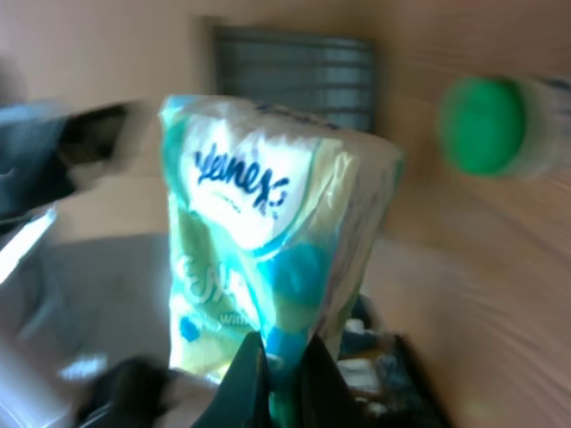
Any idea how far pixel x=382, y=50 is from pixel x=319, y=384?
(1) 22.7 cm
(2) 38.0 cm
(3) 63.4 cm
(3)
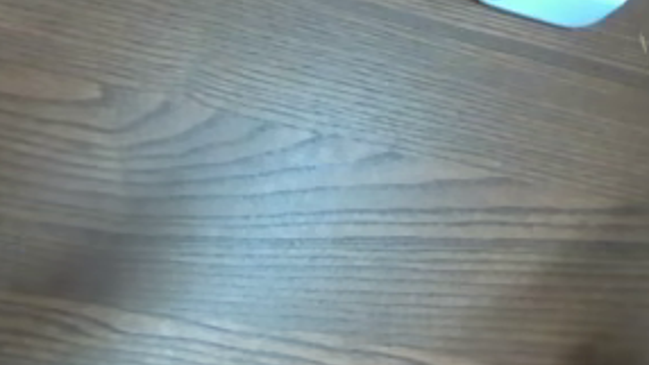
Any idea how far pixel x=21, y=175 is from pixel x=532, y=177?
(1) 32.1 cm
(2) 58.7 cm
(1)
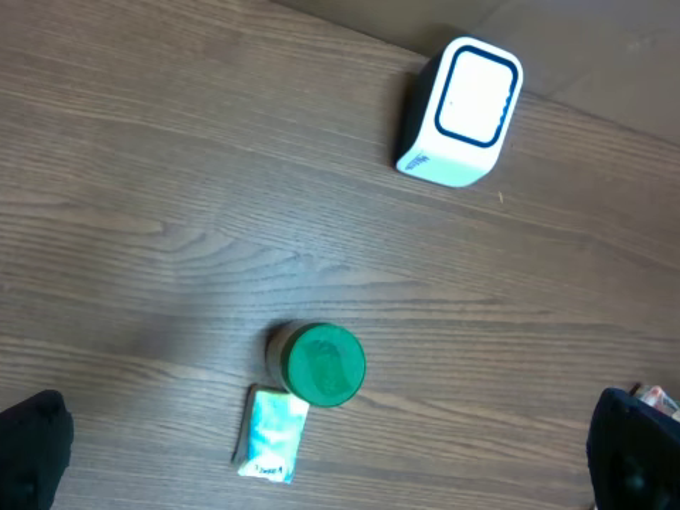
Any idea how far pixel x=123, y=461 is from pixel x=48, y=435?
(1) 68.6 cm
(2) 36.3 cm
(2)
